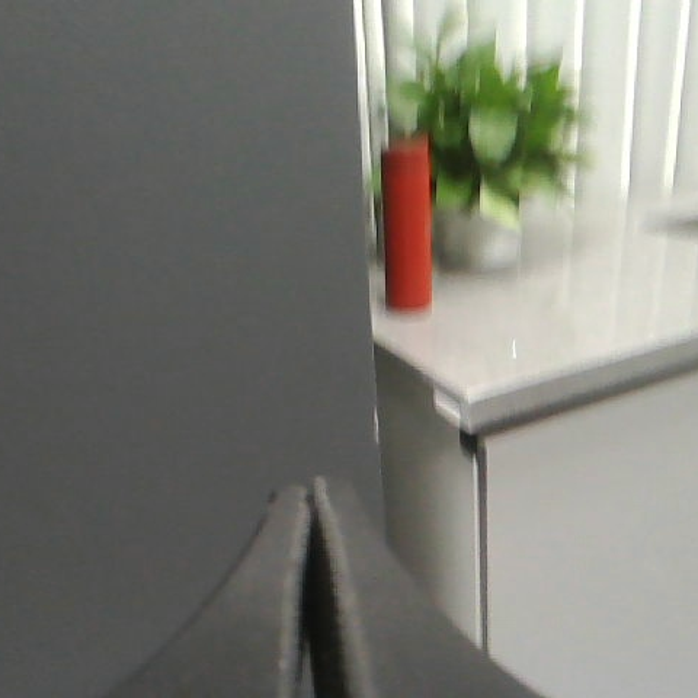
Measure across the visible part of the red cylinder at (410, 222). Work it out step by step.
Physical size ≈ 6.6 cm
Opposite edges: (384, 224), (431, 222)
Apparent size = √((431 - 384)² + (224 - 222)²) = 47 px
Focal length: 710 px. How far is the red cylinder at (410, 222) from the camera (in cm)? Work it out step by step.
Depth = focal length × physical size / apparent size = 710 × 6.6 / 47 = 99.7 cm
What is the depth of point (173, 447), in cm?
57.1
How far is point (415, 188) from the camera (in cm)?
99.6
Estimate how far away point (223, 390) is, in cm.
57.7
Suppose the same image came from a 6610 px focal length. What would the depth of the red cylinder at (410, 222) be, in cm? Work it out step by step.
Depth = focal length × physical size / apparent size = 6610 × 6.6 / 47 = 928.2 cm
